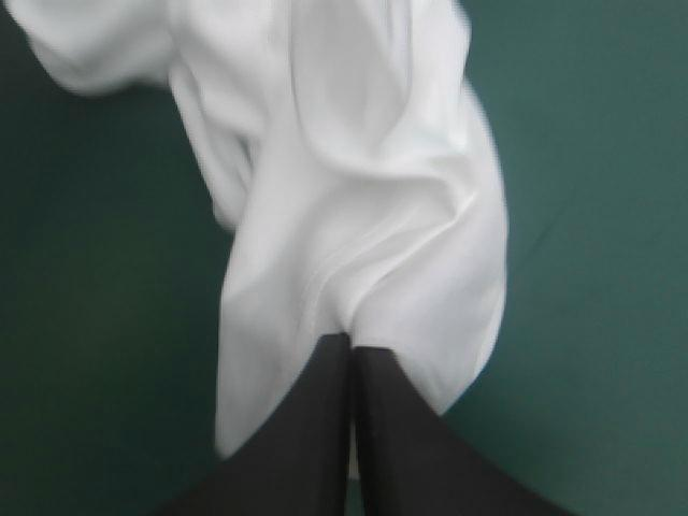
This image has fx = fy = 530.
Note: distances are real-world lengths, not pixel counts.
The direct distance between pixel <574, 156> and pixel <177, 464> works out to 18.9 cm.
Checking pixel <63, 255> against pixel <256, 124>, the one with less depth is pixel <256, 124>.
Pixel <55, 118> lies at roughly 24.0 cm from the camera.
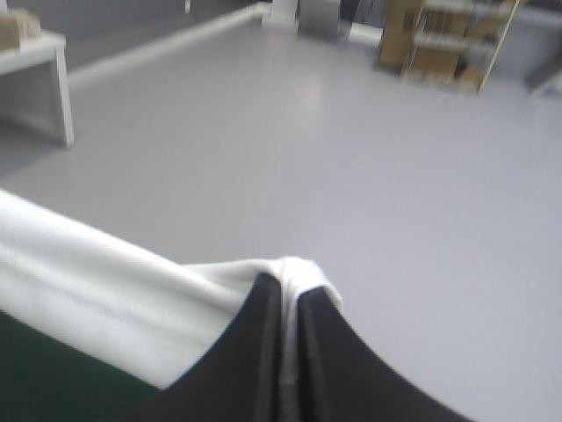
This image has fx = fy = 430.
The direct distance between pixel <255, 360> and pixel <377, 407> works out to 2.3 cm.
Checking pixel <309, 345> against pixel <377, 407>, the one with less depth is pixel <377, 407>.
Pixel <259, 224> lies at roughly 89.0 cm from the camera.
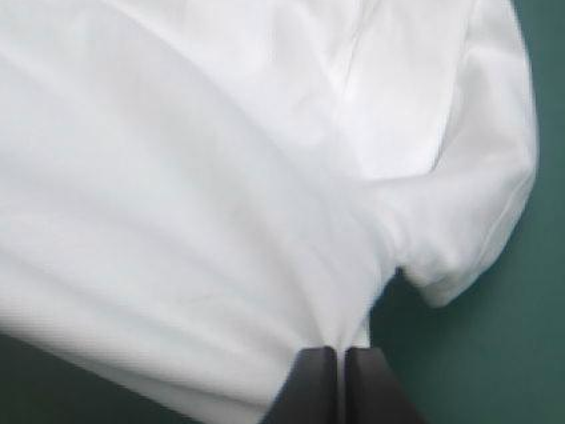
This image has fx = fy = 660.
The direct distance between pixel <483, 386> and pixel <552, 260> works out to 6.1 cm.
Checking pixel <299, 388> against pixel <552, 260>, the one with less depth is pixel <299, 388>.
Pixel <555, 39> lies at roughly 31.1 cm from the camera.
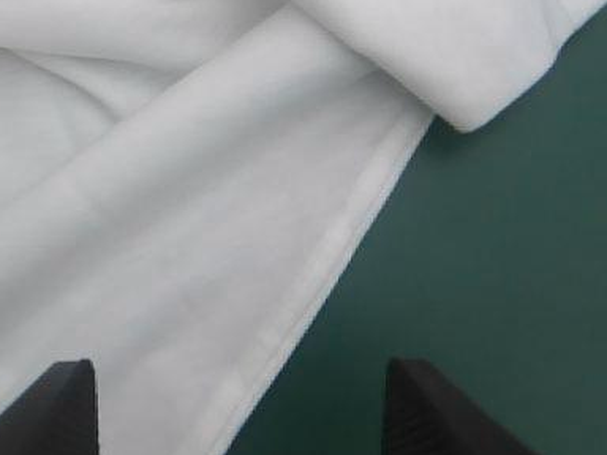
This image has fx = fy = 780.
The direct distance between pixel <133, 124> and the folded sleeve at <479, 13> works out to 10.5 cm.
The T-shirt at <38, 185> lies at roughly 23.2 cm from the camera.
